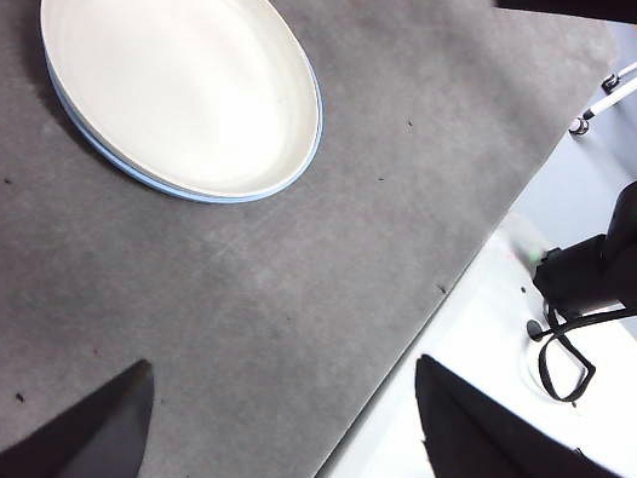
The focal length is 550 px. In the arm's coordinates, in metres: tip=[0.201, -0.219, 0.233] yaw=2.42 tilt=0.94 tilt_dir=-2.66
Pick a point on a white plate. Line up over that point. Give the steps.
White plate: at (178, 68)
Going straight down, the gripper lands at: (117, 471)
Offset right in the picture ≈ 0.004 m
Offset up in the picture ≈ 0.271 m
Picture right, in the arm's axes = (cos(yaw), sin(yaw)) = (cos(2.42), sin(2.42)) = (-0.751, 0.661)
Picture up, in the arm's axes = (-sin(yaw), cos(yaw)) = (-0.661, -0.751)
Move = offset right × picture right + offset up × picture up = 0.004 × (-0.751, 0.661) + 0.271 × (-0.661, -0.751) = (-0.182, -0.201) m
Goal = tip + move = (0.201, -0.219) + (-0.182, -0.201) = (0.019, -0.420) m
Length of the move = √((-0.182)² + (-0.201)²) = 0.271 m
Lined up already (within 0.02 m)? 0.271 ≥ 0.02, so no
